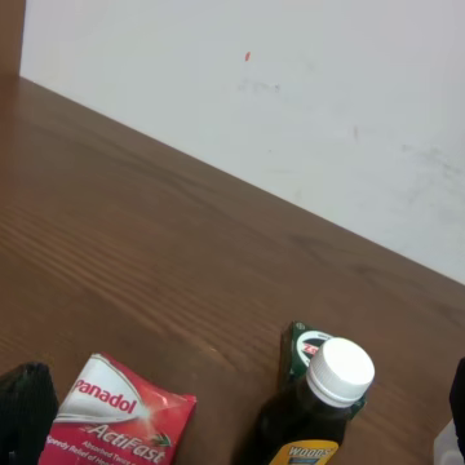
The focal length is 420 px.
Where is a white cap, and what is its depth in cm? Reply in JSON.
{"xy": [341, 370], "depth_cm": 20.4}
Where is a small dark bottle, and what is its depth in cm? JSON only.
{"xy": [296, 434], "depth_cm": 21.7}
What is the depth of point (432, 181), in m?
0.555
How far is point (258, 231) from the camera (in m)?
0.523
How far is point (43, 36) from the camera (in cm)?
63.4
